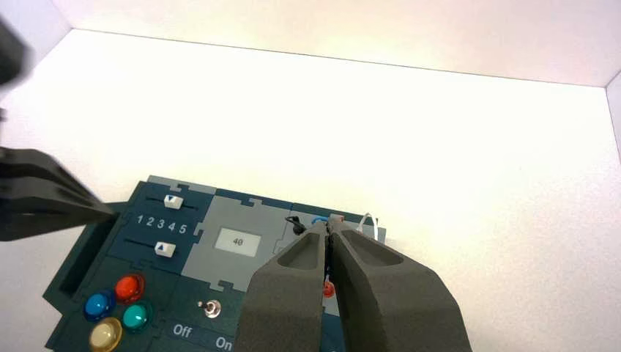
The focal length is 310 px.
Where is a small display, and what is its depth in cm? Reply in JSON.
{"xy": [238, 242], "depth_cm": 35.2}
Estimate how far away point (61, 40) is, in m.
0.605
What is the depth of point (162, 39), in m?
0.576
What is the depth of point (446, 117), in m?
0.425
